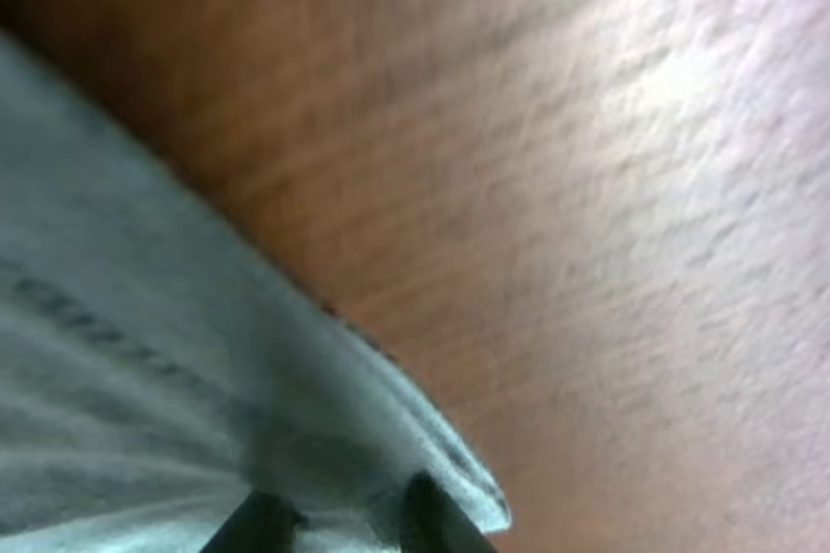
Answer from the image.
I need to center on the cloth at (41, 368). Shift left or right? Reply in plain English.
To line up with the cloth at (41, 368), the gripper must shift left.
